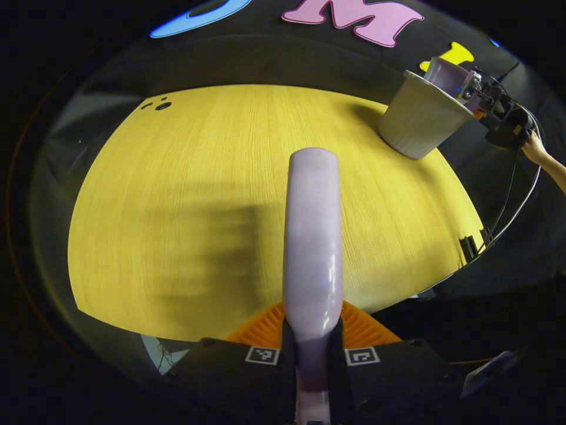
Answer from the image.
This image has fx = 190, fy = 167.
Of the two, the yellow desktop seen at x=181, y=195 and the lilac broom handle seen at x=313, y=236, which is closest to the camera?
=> The lilac broom handle
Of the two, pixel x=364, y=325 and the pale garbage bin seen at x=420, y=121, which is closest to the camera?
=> Pixel x=364, y=325
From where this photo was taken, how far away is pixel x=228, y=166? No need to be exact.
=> 33 cm
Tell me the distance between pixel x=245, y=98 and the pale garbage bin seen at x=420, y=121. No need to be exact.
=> 47 cm
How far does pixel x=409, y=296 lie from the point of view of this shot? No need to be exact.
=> 25 cm
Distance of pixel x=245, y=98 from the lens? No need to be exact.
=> 44 cm
